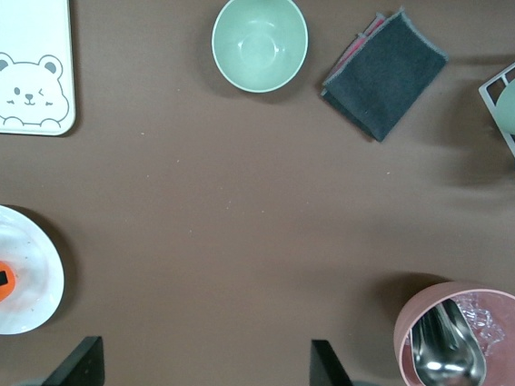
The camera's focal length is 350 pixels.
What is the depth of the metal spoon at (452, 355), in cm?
50.7
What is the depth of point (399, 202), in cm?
53.8
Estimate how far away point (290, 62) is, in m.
0.466
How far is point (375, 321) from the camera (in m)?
0.591
